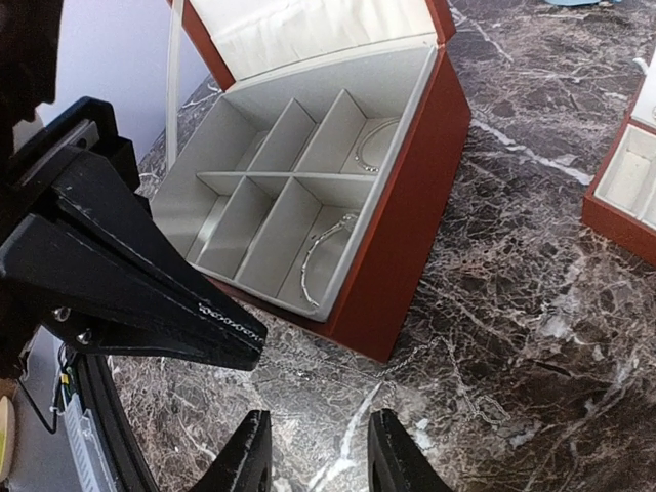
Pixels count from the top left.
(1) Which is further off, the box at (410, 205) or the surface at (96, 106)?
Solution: The box at (410, 205)
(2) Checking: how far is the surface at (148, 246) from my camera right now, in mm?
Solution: 89 mm
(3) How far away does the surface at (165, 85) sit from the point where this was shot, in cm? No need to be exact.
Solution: 62 cm
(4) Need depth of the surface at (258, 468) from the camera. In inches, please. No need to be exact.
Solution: 3 in
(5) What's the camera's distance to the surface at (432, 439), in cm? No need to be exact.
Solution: 14 cm
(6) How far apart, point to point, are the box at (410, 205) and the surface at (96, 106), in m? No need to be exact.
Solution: 0.14 m
